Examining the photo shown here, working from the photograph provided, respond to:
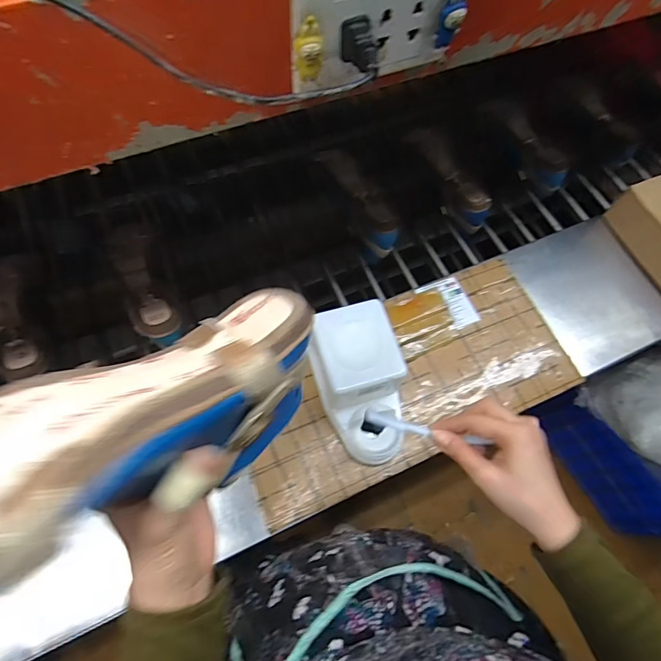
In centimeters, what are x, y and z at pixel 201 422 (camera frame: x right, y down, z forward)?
(-6.7, 4.8, 21.9)

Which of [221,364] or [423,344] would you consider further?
[423,344]

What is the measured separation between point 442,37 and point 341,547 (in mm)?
445

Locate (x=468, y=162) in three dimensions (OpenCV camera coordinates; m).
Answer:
(0.307, -0.372, 0.942)

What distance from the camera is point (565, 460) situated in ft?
4.443

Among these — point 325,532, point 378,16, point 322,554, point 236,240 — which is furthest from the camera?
point 325,532

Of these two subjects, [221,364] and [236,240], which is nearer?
[221,364]

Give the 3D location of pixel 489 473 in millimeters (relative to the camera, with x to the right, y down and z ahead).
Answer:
(131, 118, 349)

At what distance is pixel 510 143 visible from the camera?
86.0 centimetres

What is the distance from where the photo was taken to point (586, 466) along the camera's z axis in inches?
50.88

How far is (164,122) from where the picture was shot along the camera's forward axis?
0.924 feet

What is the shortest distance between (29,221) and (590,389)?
1274 millimetres

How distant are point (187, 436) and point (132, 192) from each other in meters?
0.746

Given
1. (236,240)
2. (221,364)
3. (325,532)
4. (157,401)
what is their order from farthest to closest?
(325,532), (236,240), (221,364), (157,401)

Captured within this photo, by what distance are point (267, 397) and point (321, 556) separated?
24.8cm

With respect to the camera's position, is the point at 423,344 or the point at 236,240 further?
the point at 236,240

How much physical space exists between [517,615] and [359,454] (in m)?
0.236

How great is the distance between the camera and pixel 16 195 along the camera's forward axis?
739 mm

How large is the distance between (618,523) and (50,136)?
164.1 centimetres

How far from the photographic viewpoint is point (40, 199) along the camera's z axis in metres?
0.755

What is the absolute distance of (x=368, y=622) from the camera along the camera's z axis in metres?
0.343

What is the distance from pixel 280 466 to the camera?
0.559 meters

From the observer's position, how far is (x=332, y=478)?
558mm
